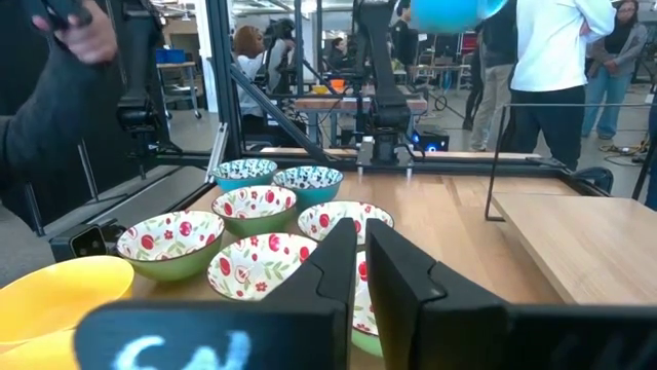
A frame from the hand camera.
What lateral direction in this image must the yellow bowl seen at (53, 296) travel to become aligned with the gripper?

Right

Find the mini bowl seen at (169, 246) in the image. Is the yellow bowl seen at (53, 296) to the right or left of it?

Left

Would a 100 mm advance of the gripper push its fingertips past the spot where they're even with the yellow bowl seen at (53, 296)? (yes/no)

No

